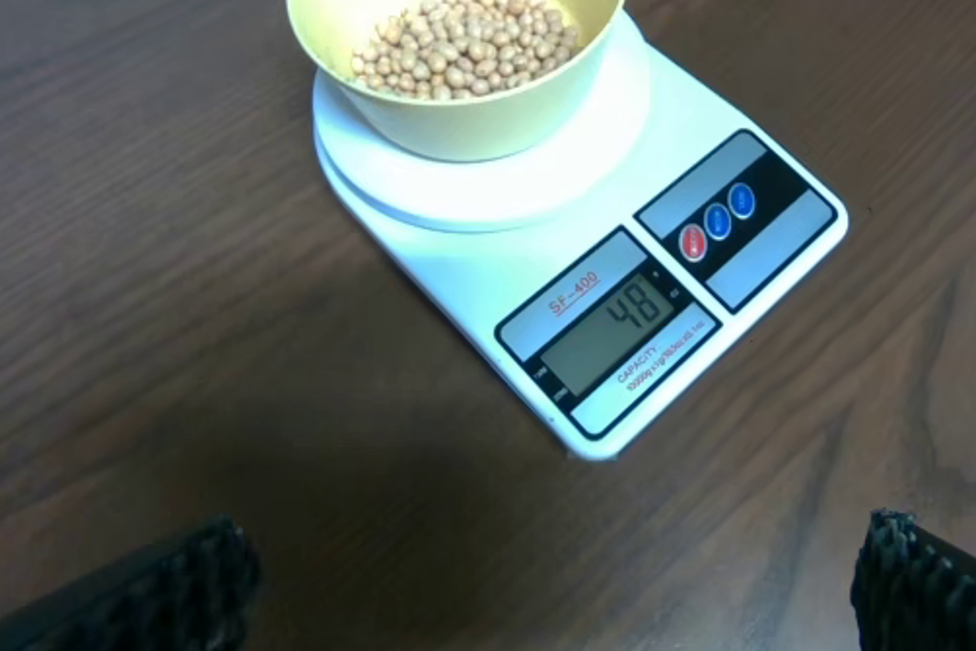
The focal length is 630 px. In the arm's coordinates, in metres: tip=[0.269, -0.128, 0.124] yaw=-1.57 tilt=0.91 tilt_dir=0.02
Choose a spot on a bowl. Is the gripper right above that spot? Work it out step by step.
Bowl: at (481, 129)
Going straight down, the gripper lands at: (566, 605)
Offset right in the image ~ -0.028 m
Offset up in the image ~ 0.145 m
Image right, in the arm's axes = (cos(yaw), sin(yaw)) = (cos(-1.57), sin(-1.57)) = (0.001, -1.000)
Image up, in the arm's axes = (-sin(yaw), cos(yaw)) = (1.000, 0.001)
Move = offset right * image right + offset up * image up = -0.028 * (0.001, -1.000) + 0.145 * (1.000, 0.001) = (0.145, 0.028) m
Goal = tip + move = (0.269, -0.128) + (0.145, 0.028) = (0.414, -0.100) m
Length of the move = sqrt(0.145**2 + 0.028**2) = 0.148 m
Lined up (within 0.02 m)? 0.148 >= 0.02, so no
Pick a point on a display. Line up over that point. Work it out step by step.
Display: at (630, 313)
Going straight down, the gripper lands at: (566, 605)
Offset right in the image ~ 0.024 m
Offset up in the image ~ 0.100 m
Image right, in the arm's axes = (cos(yaw), sin(yaw)) = (cos(-1.57), sin(-1.57)) = (0.001, -1.000)
Image up, in the arm's axes = (-sin(yaw), cos(yaw)) = (1.000, 0.001)
Move = offset right * image right + offset up * image up = 0.024 * (0.001, -1.000) + 0.100 * (1.000, 0.001) = (0.100, -0.024) m
Goal = tip + move = (0.269, -0.128) + (0.100, -0.024) = (0.369, -0.152) m
Length of the move = sqrt(0.100**2 + (-0.024)**2) = 0.103 m
Lined up before moving (within 0.02 m)? 0.103 >= 0.02, so no
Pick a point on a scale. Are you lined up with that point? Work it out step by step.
Scale: at (605, 249)
Going straight down, the gripper lands at: (566, 605)
Offset right in the image ~ 0.015 m
Offset up in the image ~ 0.126 m
Image right, in the arm's axes = (cos(yaw), sin(yaw)) = (cos(-1.57), sin(-1.57)) = (0.001, -1.000)
Image up, in the arm's axes = (-sin(yaw), cos(yaw)) = (1.000, 0.001)
Move = offset right * image right + offset up * image up = 0.015 * (0.001, -1.000) + 0.126 * (1.000, 0.001) = (0.126, -0.015) m
Goal = tip + move = (0.269, -0.128) + (0.126, -0.015) = (0.395, -0.143) m
Length of the move = sqrt(0.126**2 + (-0.015)**2) = 0.127 m
Lined up (within 0.02 m)? 0.127 >= 0.02, so no
